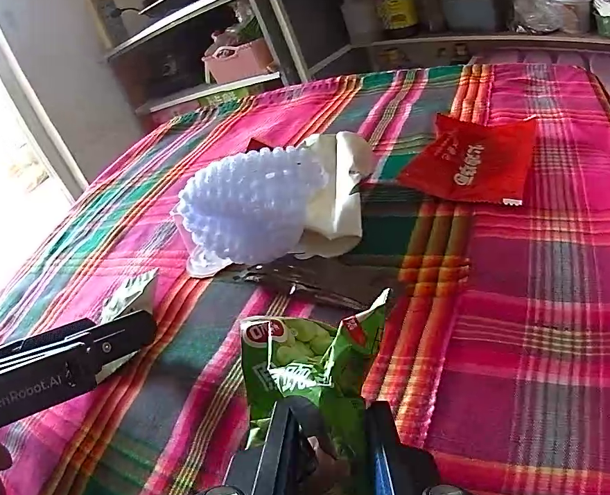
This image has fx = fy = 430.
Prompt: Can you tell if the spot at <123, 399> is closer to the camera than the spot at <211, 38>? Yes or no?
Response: yes

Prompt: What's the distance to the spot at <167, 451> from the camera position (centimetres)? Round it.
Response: 16

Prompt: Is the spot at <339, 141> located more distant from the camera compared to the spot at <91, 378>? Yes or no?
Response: yes

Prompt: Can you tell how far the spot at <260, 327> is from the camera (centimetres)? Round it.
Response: 14

